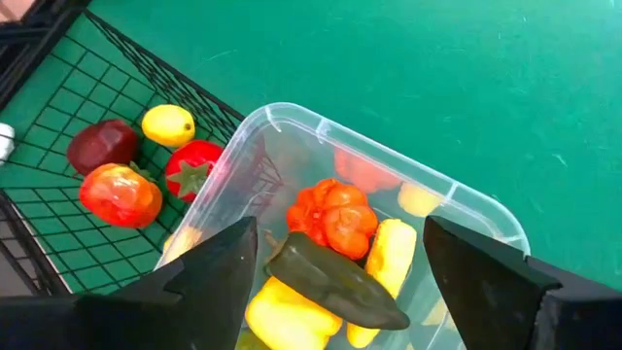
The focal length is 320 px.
[request] Going straight to the orange-red tomato at x=120, y=195 from the dark green pepper at x=321, y=273, does the wrist move toward the image's left or right side?
[reply] left
[request] If the camera image were flipped horizontally, on which side of the dark green pepper at x=321, y=273 would the orange-red tomato at x=120, y=195 appear, left or right?
[reply] right
[request] If this were one lens of a stereo pair, which would show the smaller disparity between left and right images: the orange-red tomato at x=120, y=195 or the dark green pepper at x=321, y=273?
[reply] the orange-red tomato
[request] A rope from the camera is just long enough to reach the orange-red tomato at x=120, y=195. Would it reach the dark green pepper at x=321, y=273 too?
[reply] yes
